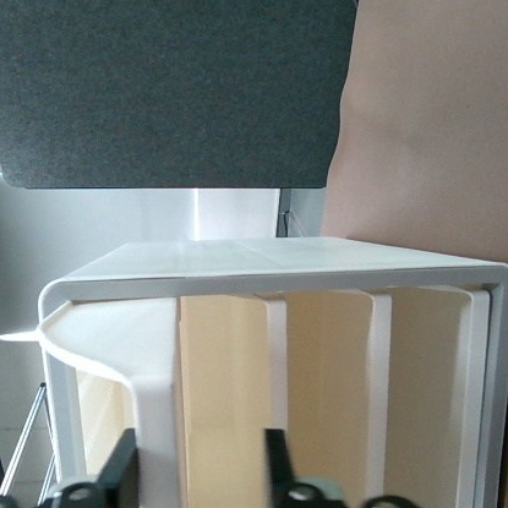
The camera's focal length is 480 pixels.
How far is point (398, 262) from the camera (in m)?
0.310
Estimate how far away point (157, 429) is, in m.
0.157
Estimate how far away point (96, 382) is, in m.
0.283
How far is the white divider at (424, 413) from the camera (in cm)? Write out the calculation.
True span ≈ 6.0 cm
Opposite edges: (388, 412), (479, 415)
Span in the image = √((479 − 388)² + (415 − 412)²) = 91 px
Depth = focal length × true span / span in the image = 480 × 6.0 / 91 = 31.6 cm
